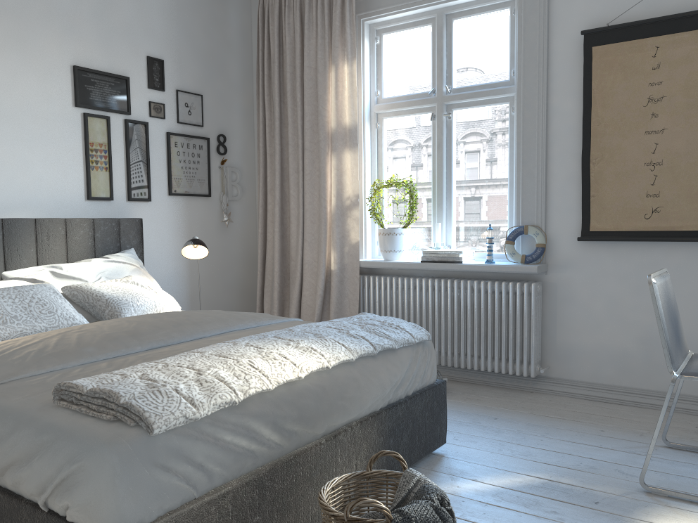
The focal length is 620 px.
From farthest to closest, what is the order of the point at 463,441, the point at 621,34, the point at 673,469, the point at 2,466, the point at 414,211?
the point at 414,211, the point at 621,34, the point at 463,441, the point at 673,469, the point at 2,466

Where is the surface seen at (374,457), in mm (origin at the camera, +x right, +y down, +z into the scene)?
(74, 561, 1775)

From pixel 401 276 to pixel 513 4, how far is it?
5.80 feet

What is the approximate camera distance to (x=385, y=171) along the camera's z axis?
4327 millimetres

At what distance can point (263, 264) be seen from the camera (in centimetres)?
448

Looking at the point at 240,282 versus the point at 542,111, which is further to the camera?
the point at 240,282

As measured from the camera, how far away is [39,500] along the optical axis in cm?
147

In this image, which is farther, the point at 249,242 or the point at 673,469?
the point at 249,242

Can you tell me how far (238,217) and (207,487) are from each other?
330 cm

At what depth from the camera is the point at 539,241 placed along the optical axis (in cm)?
357

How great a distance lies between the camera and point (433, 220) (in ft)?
13.5

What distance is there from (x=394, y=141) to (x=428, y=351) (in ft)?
6.78

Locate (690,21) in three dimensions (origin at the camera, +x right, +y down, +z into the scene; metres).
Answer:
(1.68, -1.18, 3.10)

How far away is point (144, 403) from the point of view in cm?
149

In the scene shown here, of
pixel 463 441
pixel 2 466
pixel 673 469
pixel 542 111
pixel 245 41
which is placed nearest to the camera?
pixel 2 466

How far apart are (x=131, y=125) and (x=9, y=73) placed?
76 cm

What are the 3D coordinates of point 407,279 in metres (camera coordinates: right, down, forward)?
(0.37, 0.11, 3.98)

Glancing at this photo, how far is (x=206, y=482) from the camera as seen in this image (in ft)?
5.12

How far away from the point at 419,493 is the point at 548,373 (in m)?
2.23

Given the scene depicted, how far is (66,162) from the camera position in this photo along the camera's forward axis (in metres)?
3.57

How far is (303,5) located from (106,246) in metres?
2.08

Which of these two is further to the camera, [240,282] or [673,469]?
[240,282]

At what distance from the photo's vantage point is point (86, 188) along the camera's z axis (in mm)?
3671
